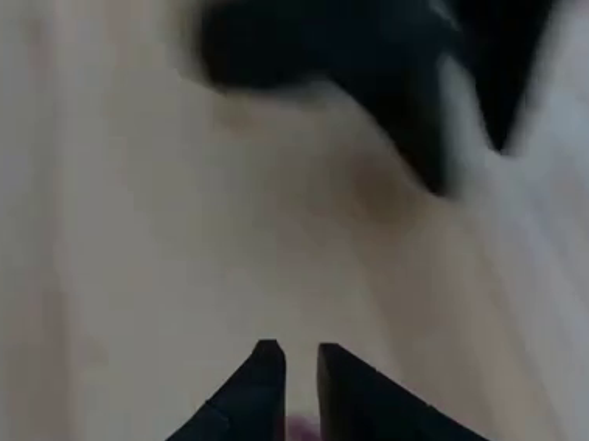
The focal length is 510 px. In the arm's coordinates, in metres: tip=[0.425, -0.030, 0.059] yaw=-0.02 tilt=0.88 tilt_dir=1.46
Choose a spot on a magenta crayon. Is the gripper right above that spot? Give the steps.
Magenta crayon: pixel (302, 434)
Spot straight below the gripper: (270, 430)
Offset right in the picture ≈ 0.010 m
Offset up in the picture ≈ -0.001 m
Picture right, in the arm's axes = (cos(yaw), sin(yaw)) = (cos(-0.02), sin(-0.02)) = (1.000, -0.020)
Picture up, in the arm's axes = (-sin(yaw), cos(yaw)) = (0.020, 1.000)
Move = offset right × picture right + offset up × picture up = 0.010 × (1.000, -0.020) + (-0.001) × (0.020, 1.000) = (0.010, -0.001) m
Target = tip + move = (0.425, -0.030) + (0.010, -0.001) = (0.435, -0.031) m
Length of the move = √(0.010² + (-0.001)²) = 0.010 m
Lined up (within 0.02 m)? 0.010 < 0.02, so yes
